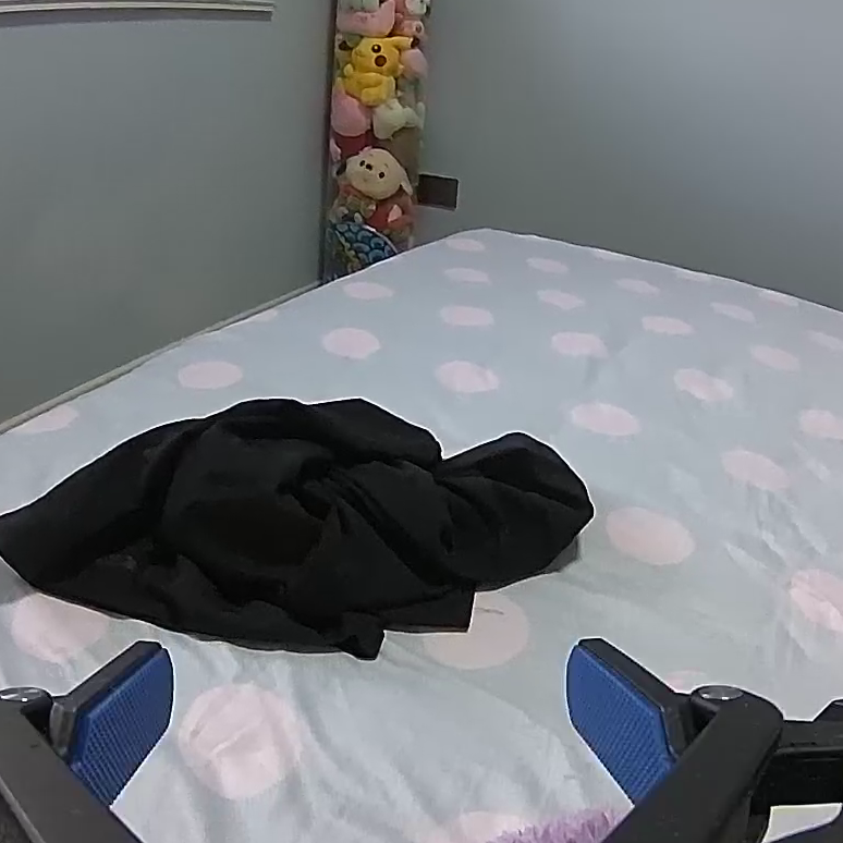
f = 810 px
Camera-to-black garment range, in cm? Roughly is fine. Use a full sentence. Seen from the camera, the black garment lies at a depth of 48 centimeters.
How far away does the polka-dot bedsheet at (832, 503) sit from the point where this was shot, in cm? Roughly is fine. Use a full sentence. The polka-dot bedsheet is at a depth of 66 centimeters.
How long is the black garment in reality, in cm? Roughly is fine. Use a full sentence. The longest visible dimension of the black garment is 35 centimeters.
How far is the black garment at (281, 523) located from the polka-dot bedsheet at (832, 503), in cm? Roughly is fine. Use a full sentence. The Euclidean distance from the black garment at (281, 523) to the polka-dot bedsheet at (832, 503) measures 51 centimeters.
